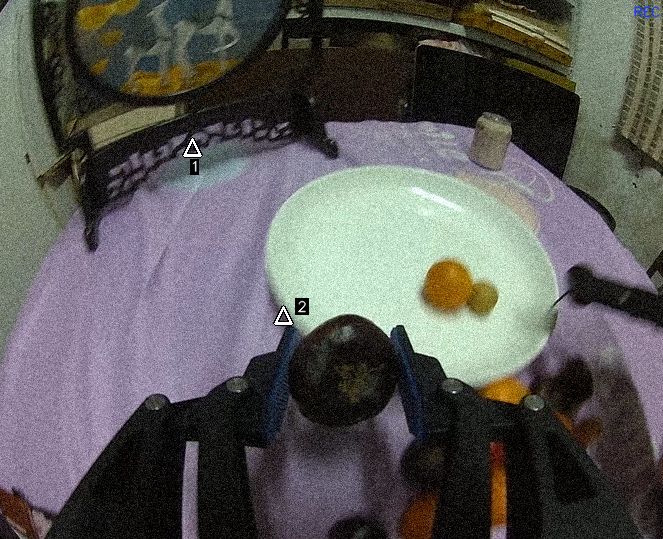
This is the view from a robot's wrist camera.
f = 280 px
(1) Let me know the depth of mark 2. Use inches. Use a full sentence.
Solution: Mark 2 sits 8.2 inches from the camera.
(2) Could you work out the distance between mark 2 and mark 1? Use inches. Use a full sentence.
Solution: Measured in 3D, the distance from mark 2 to mark 1 is 12.0 inches.
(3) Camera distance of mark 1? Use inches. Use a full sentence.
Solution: Looking through the camera, mark 1 is about 13.7 inches away.
